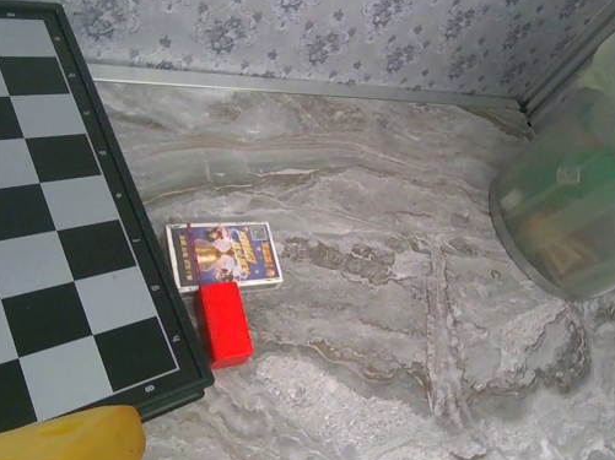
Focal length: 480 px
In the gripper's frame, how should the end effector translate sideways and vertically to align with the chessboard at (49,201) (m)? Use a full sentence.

To line the gripper up with the chessboard at (49,201) in its own frame, it should move 0.230 meters to the left and 0.040 meters down.

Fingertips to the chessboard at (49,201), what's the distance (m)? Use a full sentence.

The distance from the fingertips to the chessboard at (49,201) is 0.336 meters.

